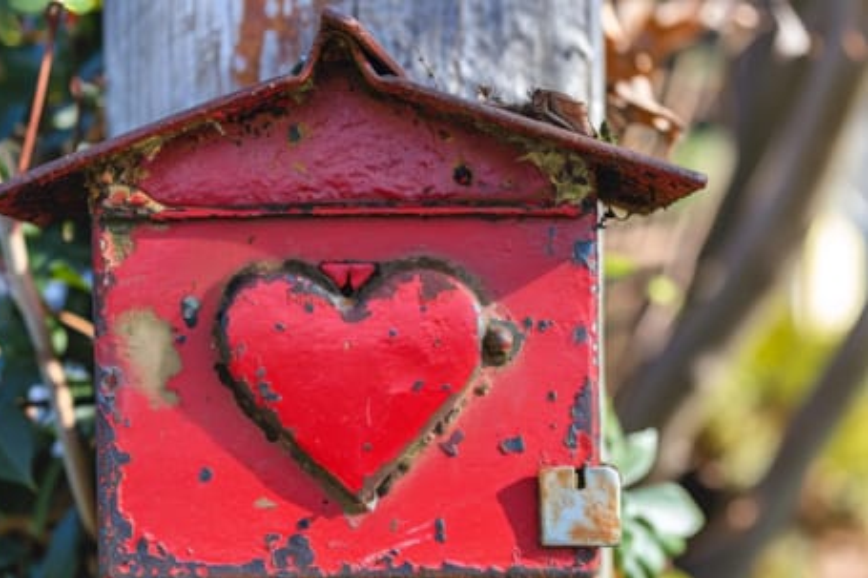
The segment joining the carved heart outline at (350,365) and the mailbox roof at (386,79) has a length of 5.4 inches.
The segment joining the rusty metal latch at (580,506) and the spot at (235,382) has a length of 7.0 inches.
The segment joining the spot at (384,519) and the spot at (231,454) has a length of 3.1 inches.
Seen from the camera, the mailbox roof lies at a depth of 37.5 inches.
